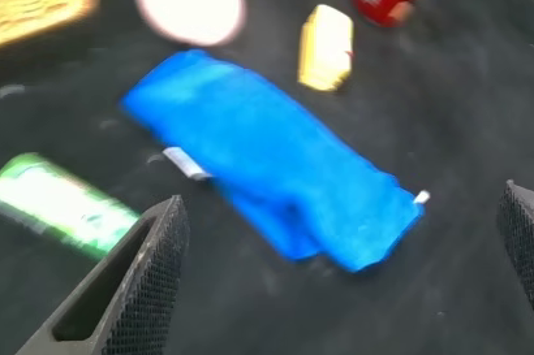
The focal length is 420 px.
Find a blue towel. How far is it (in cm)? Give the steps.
Pixel: (330, 207)
Endpoints: (151, 71), (387, 254)
Size in the image = √((387 − 151)² + (254 − 71)²) = 299 px
Physical size ≈ 20.0 cm
Depth = focal length × physical size ÷ size in the image = 420 × 20.0 ÷ 299 = 28.1 cm
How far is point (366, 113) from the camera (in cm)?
39.1
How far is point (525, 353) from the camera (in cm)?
37.5
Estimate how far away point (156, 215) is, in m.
0.106
